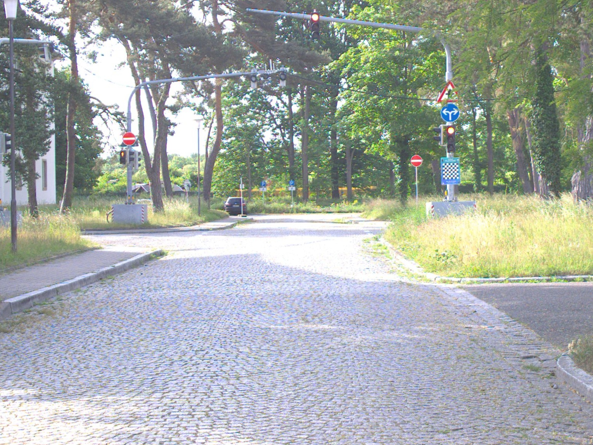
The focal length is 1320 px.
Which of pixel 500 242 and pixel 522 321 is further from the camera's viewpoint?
pixel 500 242

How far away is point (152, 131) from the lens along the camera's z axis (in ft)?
215

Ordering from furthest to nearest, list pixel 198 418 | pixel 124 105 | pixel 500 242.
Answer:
pixel 124 105 > pixel 500 242 > pixel 198 418

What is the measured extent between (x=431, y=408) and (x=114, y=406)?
228 cm

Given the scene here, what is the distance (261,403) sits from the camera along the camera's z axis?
31.2 ft

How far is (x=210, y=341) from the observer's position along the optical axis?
13.4 metres

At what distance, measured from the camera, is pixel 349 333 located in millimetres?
14267

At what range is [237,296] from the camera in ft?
62.7

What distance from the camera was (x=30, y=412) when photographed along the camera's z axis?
9356 mm

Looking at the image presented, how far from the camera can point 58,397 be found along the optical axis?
1001 centimetres

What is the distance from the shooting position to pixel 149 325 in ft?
49.9

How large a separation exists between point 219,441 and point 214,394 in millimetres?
1795

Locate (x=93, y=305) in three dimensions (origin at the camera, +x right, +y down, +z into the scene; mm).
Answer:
(-2822, 1149, 18367)

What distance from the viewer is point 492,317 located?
16.7 meters

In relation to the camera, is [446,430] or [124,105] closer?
[446,430]

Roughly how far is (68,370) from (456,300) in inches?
339

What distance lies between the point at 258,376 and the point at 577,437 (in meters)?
3.27

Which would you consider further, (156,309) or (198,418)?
(156,309)

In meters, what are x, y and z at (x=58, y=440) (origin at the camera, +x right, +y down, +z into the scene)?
(-1.49, 1.36, 8.29)

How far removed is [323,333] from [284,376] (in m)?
3.36

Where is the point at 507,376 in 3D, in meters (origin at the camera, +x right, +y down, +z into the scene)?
(1.80, 1.31, 11.19)

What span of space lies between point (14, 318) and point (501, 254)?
9.71 m

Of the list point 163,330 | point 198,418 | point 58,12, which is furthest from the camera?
point 58,12
